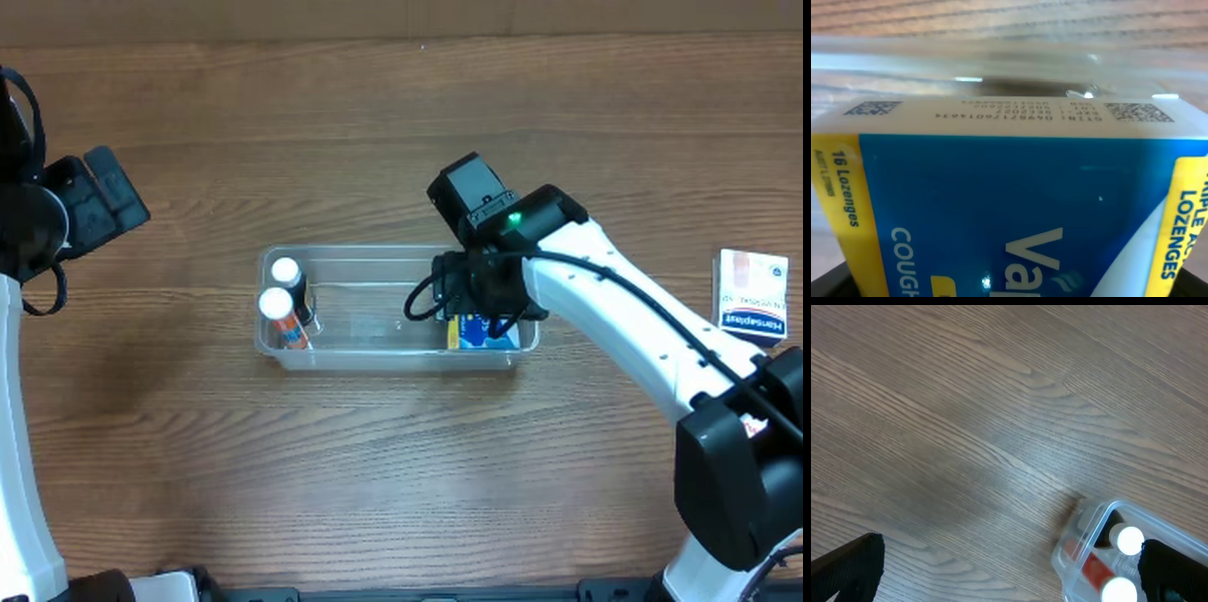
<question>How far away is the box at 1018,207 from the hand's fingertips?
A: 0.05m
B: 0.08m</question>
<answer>A</answer>
